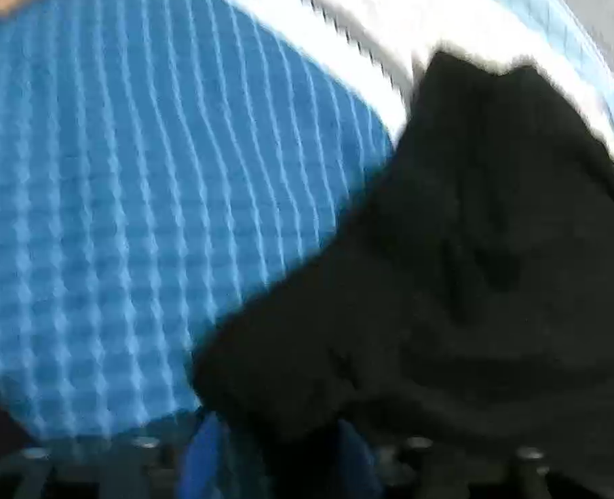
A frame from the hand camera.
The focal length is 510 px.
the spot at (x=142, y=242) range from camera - 175 mm
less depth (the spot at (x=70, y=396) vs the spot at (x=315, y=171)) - The spot at (x=70, y=396)
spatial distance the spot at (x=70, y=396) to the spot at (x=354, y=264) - 129 mm
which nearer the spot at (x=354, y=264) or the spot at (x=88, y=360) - The spot at (x=88, y=360)
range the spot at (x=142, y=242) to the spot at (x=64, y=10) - 140 mm
